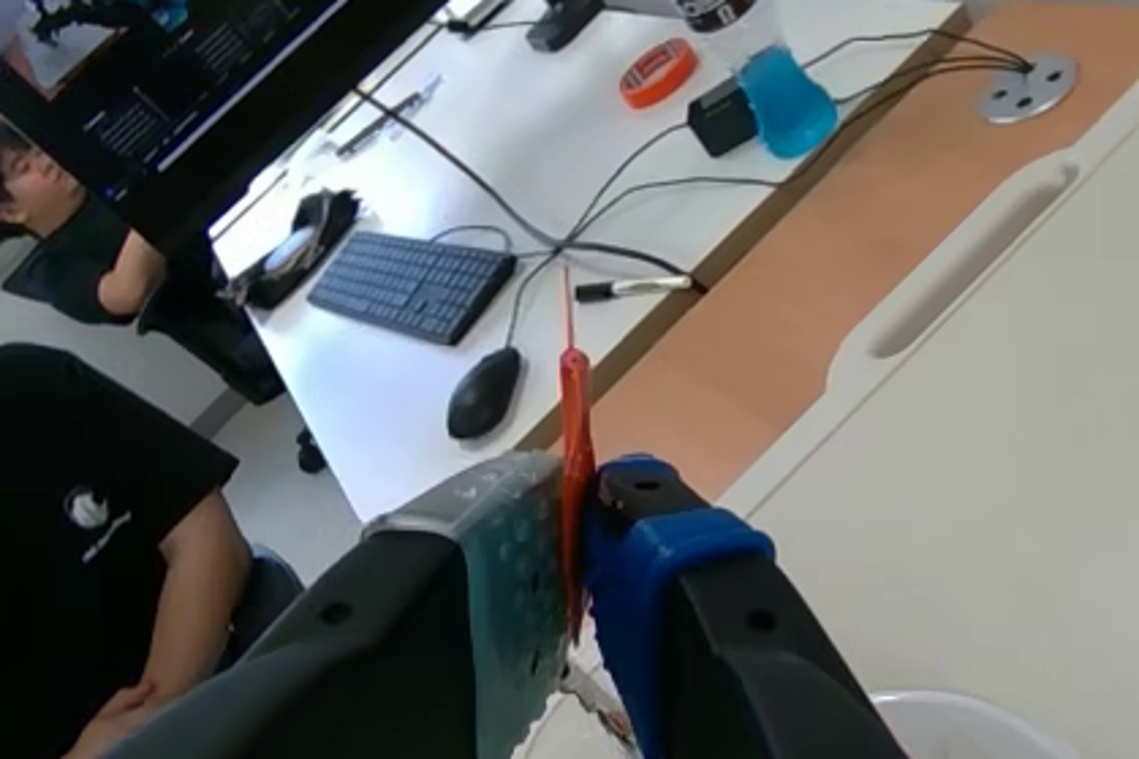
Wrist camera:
**Question:** If you stuck a marker halfway between the blue solution and the monitor, which side of the marker would the blue solution be on, left or right?
**Answer:** right

**Question:** Which should a helper touch first if told to work through the objects from left to right in this photo, the blue solution or the monitor?
**Answer:** the monitor

